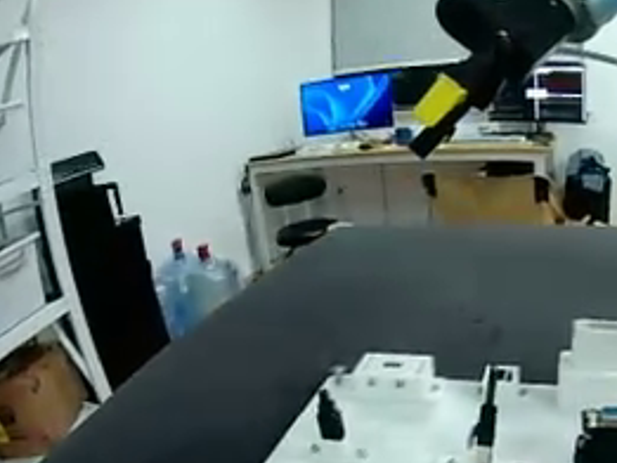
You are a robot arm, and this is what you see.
Looking at the surface at [362, 128] and the surface at [615, 213], the one further back is the surface at [362, 128].
The surface at [518, 105] sits 2.75 m from the camera.
The estimated depth of the surface at [599, 216] from the camera is 2.54 m.
Comparing the surface at [100, 379] and the surface at [169, 79], the more distant object is the surface at [169, 79].
The surface at [119, 138] sits 2.28 m from the camera.
Measured point to point, the surface at [599, 216] and the surface at [518, 105] are 0.83 m apart.
In the real scene, the surface at [362, 128] and the surface at [119, 138] are separated by 1.59 m, point to point.
